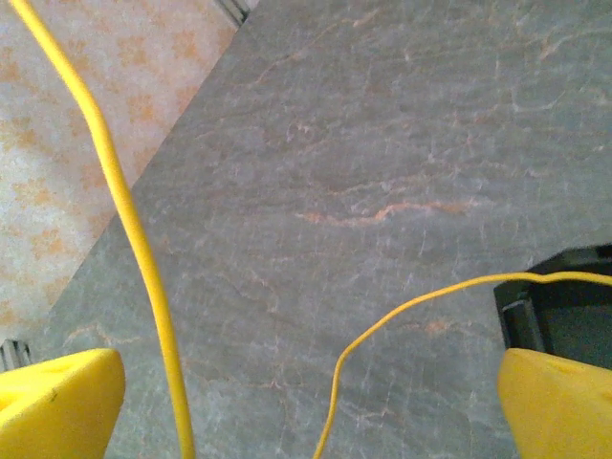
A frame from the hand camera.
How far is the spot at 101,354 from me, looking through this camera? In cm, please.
approx. 8.6 centimeters
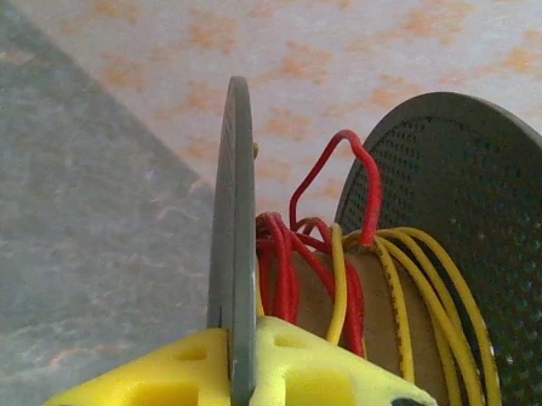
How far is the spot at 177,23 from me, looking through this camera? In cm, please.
approx. 43.7 centimeters
